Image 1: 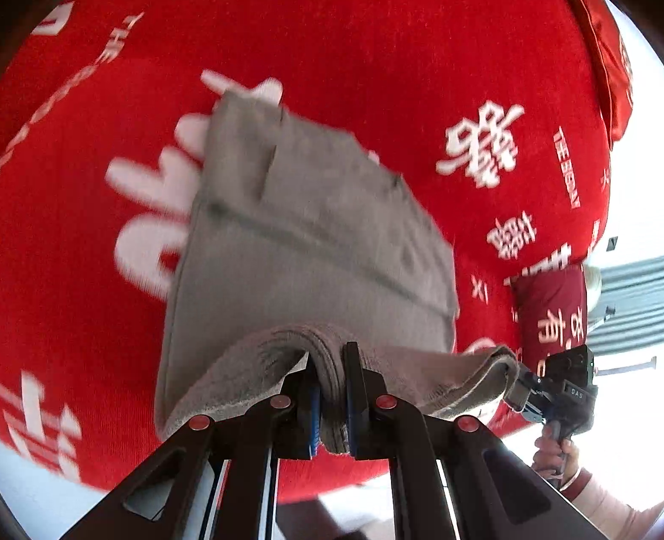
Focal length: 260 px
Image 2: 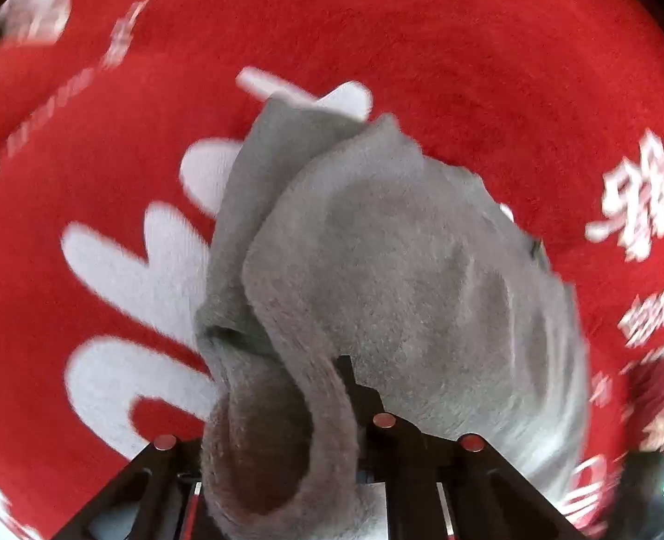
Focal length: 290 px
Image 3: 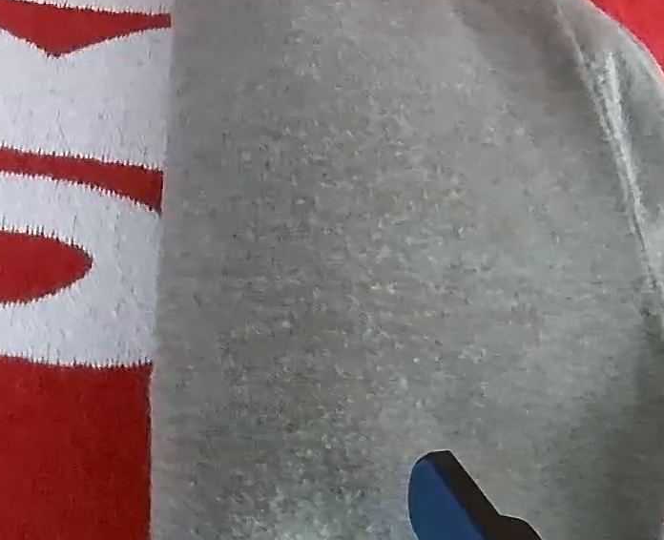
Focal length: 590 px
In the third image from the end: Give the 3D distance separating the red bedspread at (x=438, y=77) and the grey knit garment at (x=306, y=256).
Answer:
approx. 31.4 cm
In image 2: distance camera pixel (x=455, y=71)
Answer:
approx. 17.4 cm
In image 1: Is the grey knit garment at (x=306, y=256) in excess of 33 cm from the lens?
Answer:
no
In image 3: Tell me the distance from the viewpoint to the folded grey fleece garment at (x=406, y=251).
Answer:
approx. 14.8 cm
